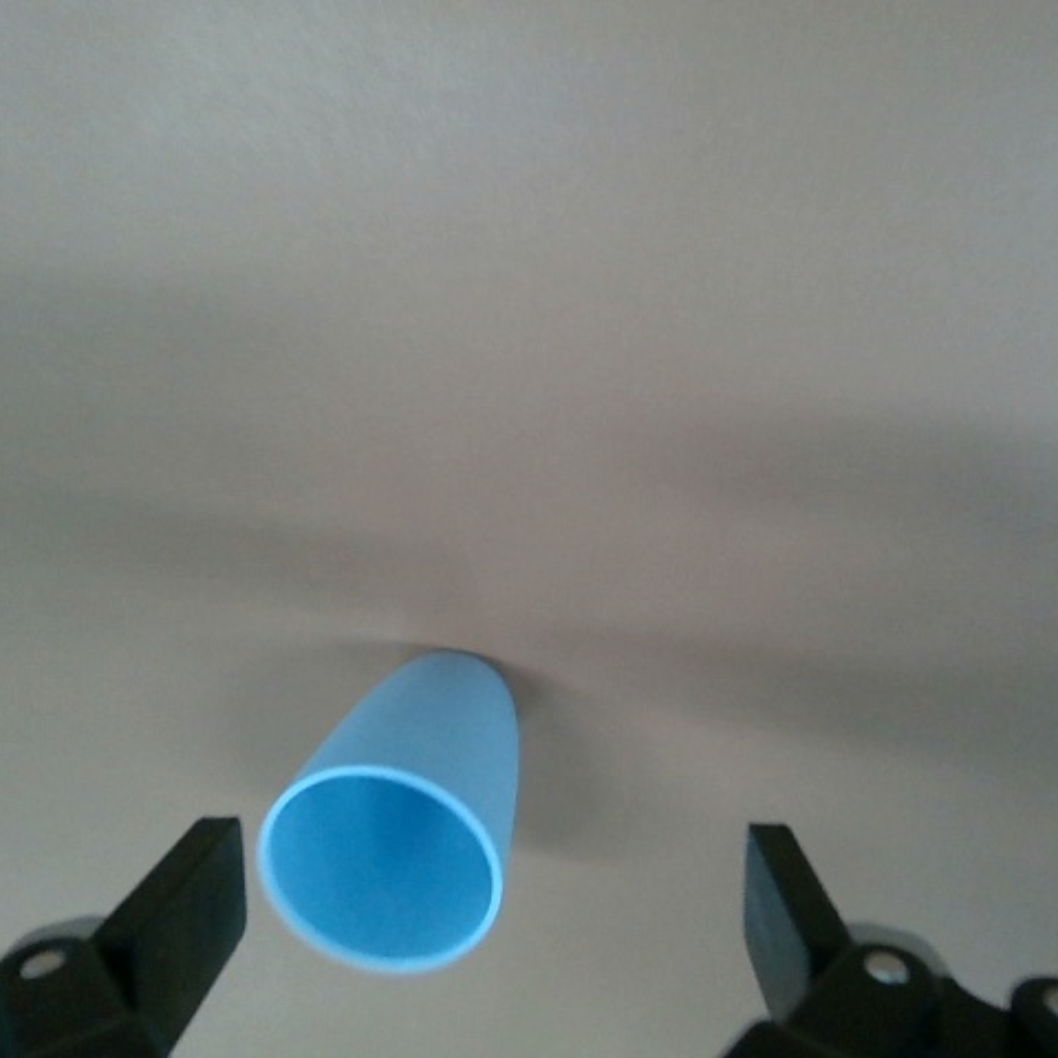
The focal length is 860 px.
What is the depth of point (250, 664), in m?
0.36
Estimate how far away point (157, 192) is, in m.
0.31
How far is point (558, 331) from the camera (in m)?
0.31
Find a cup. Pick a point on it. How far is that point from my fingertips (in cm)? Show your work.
Where the fingertips would meet: at (502, 842), depth ≈ 16.4 cm
Cup: at (397, 818), depth ≈ 32.9 cm
Forward = object depth - fingertip depth = 32.9 - 16.4 = 16.5 cm
Right of the fingertips ≈ -5.1 cm
Down from the fingertips ≈ 5.1 cm
Total distance = √(forward² + right² + down²) = √(16.5² + (-5.1)² + 5.1²) = 18.0 cm
